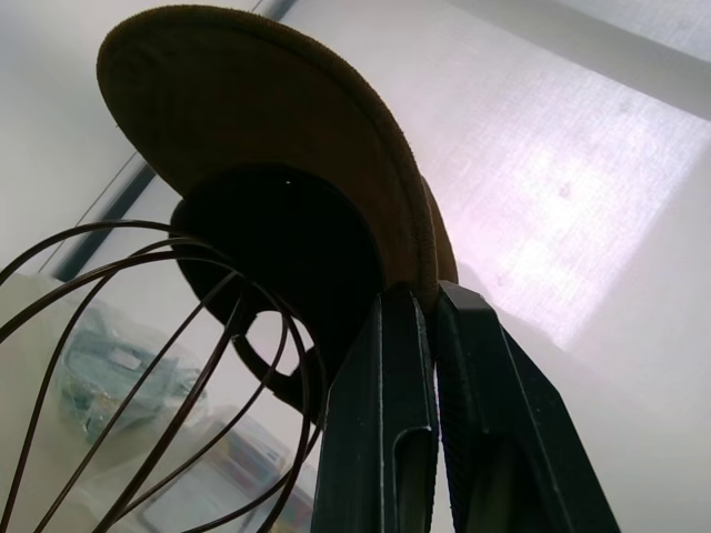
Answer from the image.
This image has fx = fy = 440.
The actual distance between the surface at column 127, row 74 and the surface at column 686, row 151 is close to 687 millimetres.
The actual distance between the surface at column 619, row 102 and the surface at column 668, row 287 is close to 269 millimetres.
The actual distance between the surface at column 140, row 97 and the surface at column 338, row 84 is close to 79 millimetres.
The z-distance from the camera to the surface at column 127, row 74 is 126 millimetres.
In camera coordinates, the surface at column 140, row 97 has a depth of 135 millimetres.
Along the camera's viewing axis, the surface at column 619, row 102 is 617 millimetres out.
